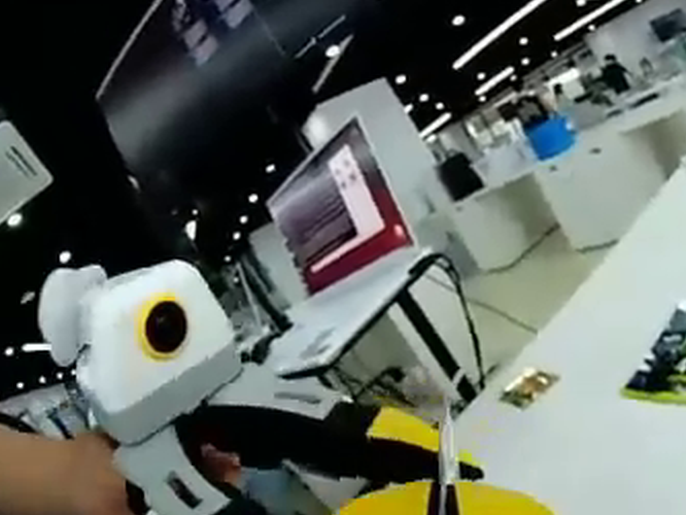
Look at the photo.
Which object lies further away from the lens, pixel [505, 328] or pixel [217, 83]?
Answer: Pixel [505, 328]
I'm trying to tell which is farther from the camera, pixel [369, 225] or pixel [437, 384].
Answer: Pixel [437, 384]
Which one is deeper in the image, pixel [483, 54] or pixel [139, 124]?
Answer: Pixel [483, 54]
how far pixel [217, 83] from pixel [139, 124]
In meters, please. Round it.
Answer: 0.2 m
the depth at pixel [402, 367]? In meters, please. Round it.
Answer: 2.2 m
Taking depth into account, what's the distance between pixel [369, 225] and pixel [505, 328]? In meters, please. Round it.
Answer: 2.1 m
